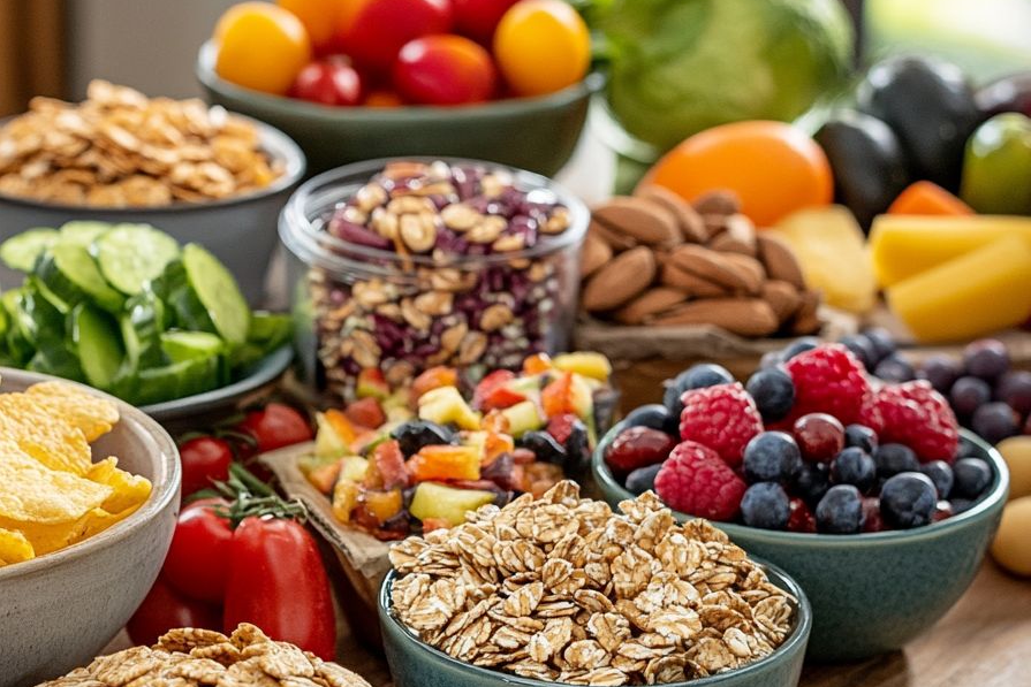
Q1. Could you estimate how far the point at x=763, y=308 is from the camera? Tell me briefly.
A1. About 1185 mm from the camera.

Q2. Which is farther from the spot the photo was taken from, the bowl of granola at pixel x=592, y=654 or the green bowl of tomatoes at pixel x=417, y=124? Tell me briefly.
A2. My answer is the green bowl of tomatoes.

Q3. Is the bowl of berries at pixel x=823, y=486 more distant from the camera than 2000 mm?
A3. No.

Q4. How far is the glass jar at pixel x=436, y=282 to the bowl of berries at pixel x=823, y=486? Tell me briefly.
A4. 197 mm

